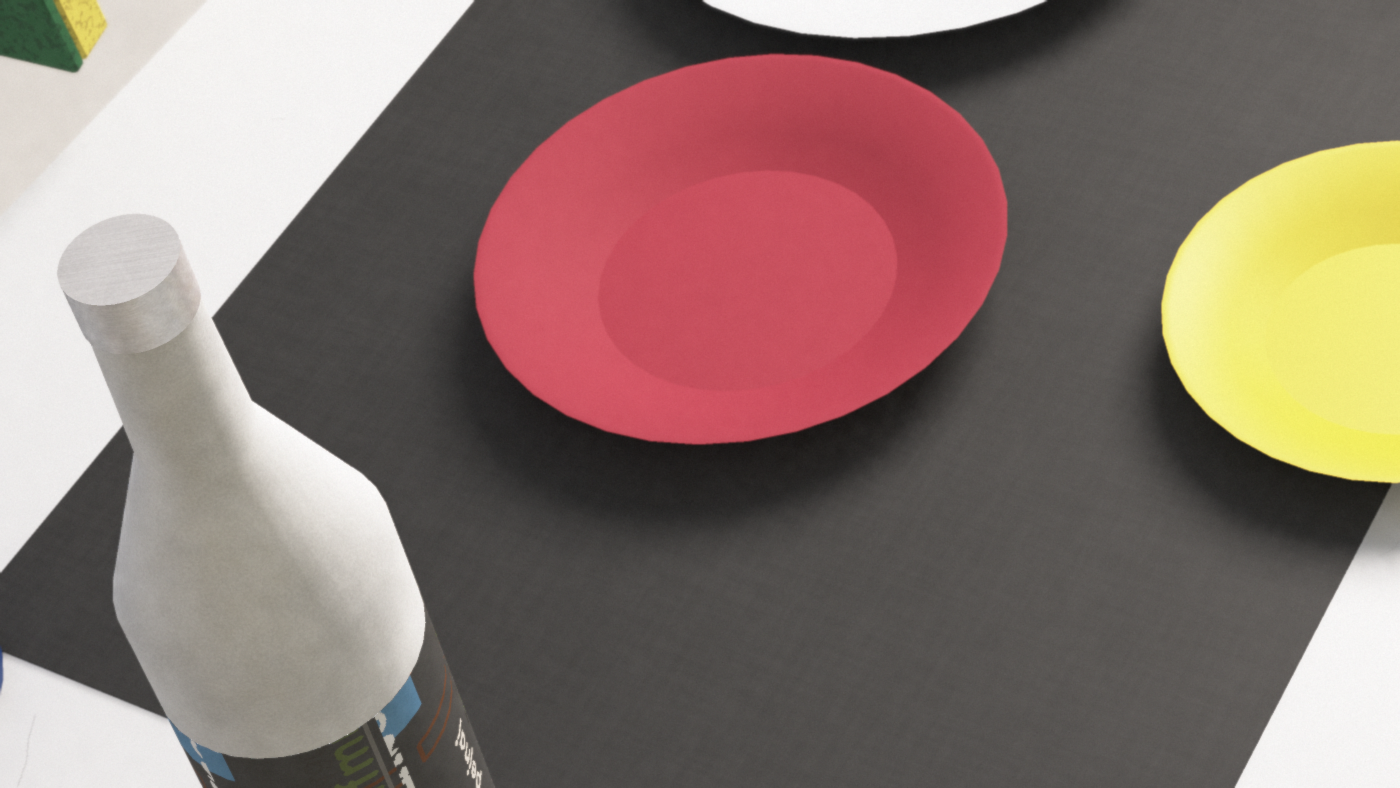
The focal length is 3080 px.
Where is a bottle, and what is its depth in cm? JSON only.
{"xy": [255, 556], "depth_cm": 77.4}
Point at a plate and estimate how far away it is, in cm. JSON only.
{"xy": [740, 249], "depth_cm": 111.6}
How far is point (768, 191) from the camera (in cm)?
113.3
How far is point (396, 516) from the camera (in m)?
1.064
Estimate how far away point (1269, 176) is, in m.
1.073
